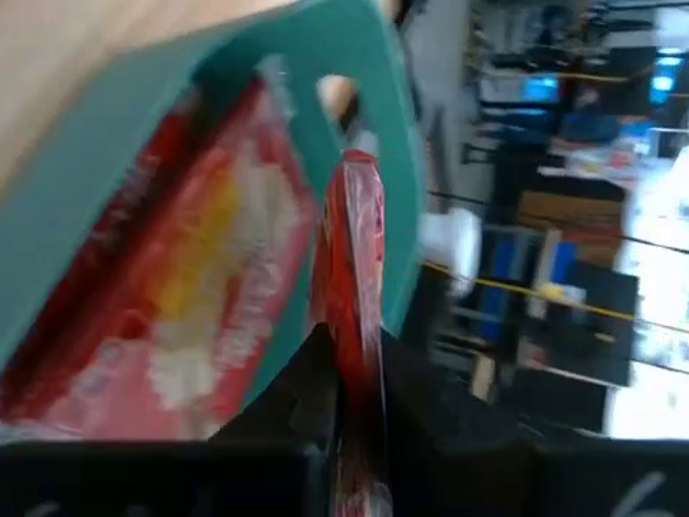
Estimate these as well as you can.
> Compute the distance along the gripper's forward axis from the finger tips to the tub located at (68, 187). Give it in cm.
6 cm
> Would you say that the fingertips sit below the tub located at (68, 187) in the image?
yes
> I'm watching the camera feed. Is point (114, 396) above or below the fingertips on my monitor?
below
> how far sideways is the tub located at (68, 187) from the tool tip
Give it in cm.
left: 9 cm
